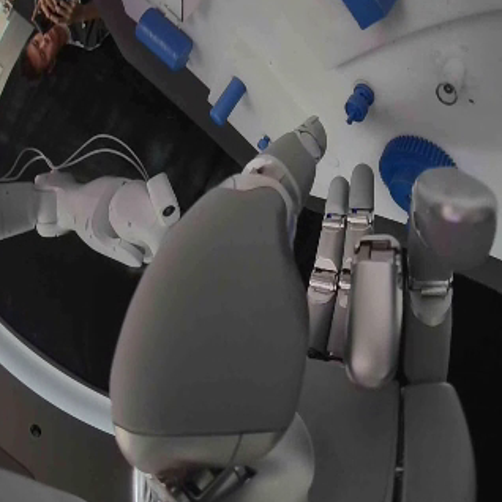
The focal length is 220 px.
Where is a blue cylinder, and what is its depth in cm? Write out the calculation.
Location: (221, 109)
Endpoints: (215, 121), (240, 81)
Size in pixels = √((240 - 215)² + (121 - 81)²) = 47 px
Physical size ≈ 3.5 cm
Distance from the camera = focal length × physical size / size in pixels = 220 × 3.5 / 47 = 16.4 cm
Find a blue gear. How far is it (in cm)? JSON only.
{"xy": [406, 157], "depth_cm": 10.9}
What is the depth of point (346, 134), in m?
0.152
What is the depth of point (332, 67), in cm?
10.3
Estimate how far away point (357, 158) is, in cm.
16.6
